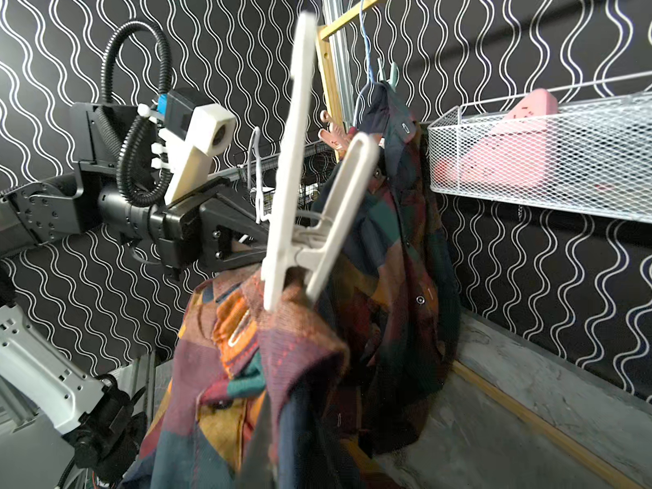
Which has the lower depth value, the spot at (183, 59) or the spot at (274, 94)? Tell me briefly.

Closer: the spot at (183, 59)

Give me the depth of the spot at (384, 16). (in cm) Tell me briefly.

Around 64.2 cm.

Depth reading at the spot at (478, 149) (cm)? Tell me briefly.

Maybe 43.7 cm.

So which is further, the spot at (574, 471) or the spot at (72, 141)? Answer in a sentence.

The spot at (72, 141), it's more distant.

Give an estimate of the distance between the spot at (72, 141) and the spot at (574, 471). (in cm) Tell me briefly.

Straight line: 98.7 cm.

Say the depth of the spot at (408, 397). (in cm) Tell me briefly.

47.7 cm, roughly.

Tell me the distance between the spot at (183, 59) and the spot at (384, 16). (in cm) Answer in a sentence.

It comes to 47.0 cm.

